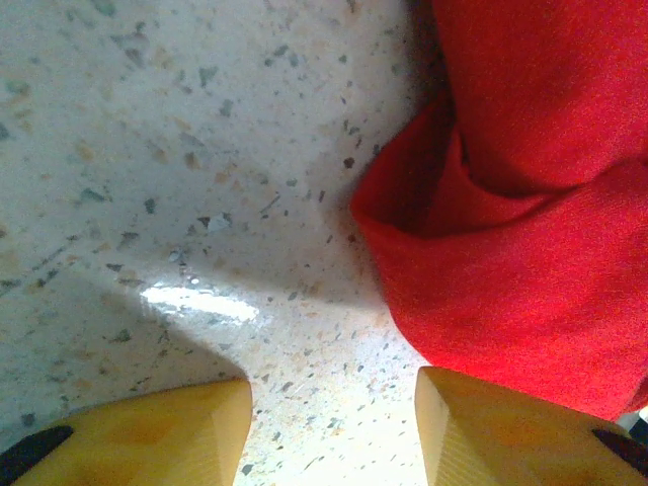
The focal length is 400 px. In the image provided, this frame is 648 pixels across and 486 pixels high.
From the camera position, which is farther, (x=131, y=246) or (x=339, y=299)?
(x=339, y=299)

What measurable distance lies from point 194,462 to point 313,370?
42 millimetres

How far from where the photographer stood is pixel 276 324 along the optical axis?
85mm

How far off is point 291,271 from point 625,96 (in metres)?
0.067

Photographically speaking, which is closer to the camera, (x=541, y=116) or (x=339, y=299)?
(x=541, y=116)

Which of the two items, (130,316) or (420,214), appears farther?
(420,214)

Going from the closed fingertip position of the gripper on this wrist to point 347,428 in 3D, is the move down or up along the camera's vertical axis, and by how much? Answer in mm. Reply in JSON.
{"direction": "down", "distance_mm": 24}

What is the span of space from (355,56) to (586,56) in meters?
0.036

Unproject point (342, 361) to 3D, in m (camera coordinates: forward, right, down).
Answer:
(0.105, 0.005, 0.032)

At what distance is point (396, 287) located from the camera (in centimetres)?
8.8

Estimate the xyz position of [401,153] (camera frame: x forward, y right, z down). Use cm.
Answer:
(7.8, 1.5, -1.8)

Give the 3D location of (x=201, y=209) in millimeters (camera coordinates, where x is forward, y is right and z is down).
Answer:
(64, -20, -5)

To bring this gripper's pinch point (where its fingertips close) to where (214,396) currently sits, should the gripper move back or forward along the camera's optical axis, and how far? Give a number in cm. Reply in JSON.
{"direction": "back", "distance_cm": 1.9}

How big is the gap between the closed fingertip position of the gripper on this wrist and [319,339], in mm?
11

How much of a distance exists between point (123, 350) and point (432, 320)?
6.4 centimetres

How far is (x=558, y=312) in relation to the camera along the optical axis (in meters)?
0.090

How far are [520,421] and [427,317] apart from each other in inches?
1.13

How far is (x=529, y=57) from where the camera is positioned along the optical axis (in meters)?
0.062

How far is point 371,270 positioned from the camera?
94mm

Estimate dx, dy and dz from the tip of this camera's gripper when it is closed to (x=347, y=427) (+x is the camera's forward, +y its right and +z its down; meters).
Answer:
(0.030, 0.006, 0.024)

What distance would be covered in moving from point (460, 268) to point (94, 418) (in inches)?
2.85

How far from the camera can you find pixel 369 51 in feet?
0.219

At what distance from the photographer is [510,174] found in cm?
7.3

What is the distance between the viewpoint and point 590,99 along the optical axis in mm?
64

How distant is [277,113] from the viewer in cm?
6.3
